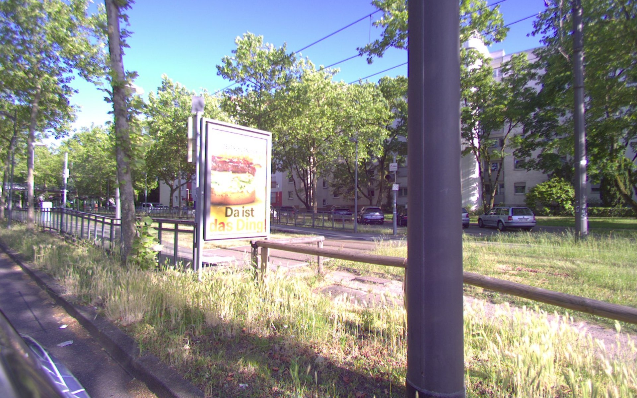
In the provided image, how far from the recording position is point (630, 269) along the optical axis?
6177mm

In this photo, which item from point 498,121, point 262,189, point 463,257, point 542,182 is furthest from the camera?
point 542,182

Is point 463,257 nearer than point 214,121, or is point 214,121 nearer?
point 214,121

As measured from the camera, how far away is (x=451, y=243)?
1097 centimetres

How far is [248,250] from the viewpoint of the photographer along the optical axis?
399 inches

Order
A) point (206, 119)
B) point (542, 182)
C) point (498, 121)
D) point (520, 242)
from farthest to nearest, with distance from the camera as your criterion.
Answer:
point (542, 182)
point (498, 121)
point (520, 242)
point (206, 119)

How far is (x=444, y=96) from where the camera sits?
1948 millimetres

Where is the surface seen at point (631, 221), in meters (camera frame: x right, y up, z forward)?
(22.18, -1.57, 23.08)

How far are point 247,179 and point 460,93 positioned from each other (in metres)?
4.47

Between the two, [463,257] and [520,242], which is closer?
[463,257]

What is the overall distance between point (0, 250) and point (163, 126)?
64.2ft

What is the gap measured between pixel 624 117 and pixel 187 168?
149 ft

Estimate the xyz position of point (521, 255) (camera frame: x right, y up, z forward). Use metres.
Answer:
(5.67, -1.52, 9.04)

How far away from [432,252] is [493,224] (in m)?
13.9

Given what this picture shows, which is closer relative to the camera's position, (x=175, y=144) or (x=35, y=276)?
(x=35, y=276)

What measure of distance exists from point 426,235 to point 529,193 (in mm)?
25649

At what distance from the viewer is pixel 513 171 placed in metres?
38.2

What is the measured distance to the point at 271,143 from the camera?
6316mm

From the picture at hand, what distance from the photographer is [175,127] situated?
96.8 ft

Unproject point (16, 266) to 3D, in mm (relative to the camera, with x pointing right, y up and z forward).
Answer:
(-7102, -1592, 7903)

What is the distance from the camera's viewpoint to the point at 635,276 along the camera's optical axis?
5794 mm

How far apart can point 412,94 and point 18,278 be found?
830 centimetres

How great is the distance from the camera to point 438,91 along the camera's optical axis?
6.36 feet
